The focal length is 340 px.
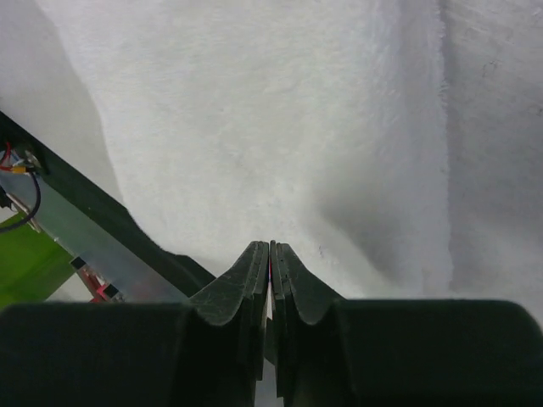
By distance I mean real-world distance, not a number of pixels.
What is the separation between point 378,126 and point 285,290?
78 millimetres

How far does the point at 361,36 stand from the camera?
11.5cm

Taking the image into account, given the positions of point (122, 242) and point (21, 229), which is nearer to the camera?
point (122, 242)

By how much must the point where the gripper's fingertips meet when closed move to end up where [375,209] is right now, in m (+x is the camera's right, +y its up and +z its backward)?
(0.053, 0.015, -0.010)

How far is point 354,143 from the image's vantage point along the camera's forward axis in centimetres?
14.3

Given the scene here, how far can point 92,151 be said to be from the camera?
0.339 metres

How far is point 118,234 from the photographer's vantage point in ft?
1.605

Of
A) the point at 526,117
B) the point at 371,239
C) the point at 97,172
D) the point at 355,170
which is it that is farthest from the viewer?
the point at 97,172

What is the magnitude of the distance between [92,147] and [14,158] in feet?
0.917

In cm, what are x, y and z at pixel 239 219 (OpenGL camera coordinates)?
(-2.1, -1.2, -23.7)

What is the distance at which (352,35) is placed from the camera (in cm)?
11.6

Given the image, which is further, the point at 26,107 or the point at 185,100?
the point at 26,107

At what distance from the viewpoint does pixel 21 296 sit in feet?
3.710

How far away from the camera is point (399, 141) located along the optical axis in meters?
0.129

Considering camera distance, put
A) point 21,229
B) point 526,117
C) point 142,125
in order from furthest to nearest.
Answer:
point 21,229
point 142,125
point 526,117

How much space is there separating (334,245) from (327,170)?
0.175 feet

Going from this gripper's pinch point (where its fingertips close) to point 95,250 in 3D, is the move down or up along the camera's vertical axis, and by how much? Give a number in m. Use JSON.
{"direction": "down", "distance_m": 0.081}

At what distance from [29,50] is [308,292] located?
32.5 cm

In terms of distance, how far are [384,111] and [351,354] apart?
111mm

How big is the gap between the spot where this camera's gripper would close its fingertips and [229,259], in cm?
13.3

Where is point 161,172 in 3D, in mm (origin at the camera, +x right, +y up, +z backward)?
(-82, 22, -251)

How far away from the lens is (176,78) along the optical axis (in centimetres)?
18.5

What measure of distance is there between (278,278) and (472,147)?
0.274ft

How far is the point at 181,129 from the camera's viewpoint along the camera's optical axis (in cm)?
21.1

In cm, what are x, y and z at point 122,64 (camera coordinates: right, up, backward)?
(-9.2, 8.6, -20.6)

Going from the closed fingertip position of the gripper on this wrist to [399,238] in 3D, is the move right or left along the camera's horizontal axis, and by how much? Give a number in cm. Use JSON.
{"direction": "right", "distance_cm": 6.6}

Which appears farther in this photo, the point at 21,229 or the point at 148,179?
the point at 21,229
